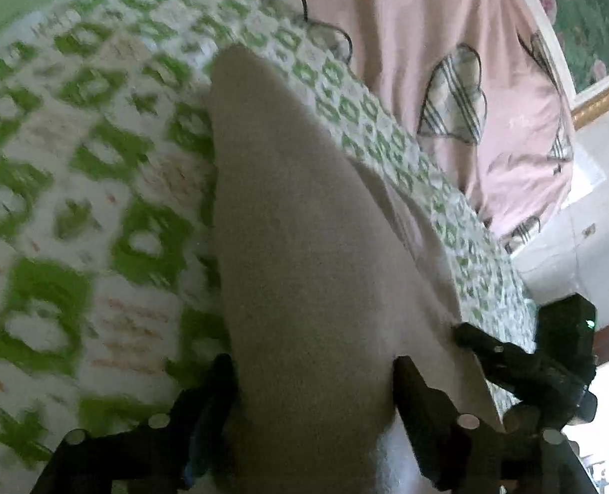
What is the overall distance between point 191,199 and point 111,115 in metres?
0.077

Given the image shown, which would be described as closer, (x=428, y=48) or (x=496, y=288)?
(x=428, y=48)

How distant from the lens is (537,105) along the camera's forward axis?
505mm

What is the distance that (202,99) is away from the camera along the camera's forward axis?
209 millimetres

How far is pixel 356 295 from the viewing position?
0.130 m

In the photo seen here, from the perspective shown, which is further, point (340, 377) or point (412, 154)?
point (412, 154)

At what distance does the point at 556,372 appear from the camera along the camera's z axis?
0.533 ft

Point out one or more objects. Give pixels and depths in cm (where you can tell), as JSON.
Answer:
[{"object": "green-and-white patterned bedspread", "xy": [51, 205]}, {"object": "beige fleece garment", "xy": [300, 255], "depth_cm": 13.1}]

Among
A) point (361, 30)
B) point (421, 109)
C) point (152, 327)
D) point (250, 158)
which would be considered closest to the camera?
point (152, 327)

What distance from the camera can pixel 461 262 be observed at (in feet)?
1.547

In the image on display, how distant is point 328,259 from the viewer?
0.441ft

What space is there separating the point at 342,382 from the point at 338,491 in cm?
4.3

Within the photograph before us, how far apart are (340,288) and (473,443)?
0.267 ft

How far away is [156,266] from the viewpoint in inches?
5.28

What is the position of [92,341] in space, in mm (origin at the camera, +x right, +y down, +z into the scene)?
(-84, 35, 96)

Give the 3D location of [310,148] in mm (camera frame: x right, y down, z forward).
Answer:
(3, -56, 170)

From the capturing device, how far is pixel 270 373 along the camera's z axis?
0.109 meters

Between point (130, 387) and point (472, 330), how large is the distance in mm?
232
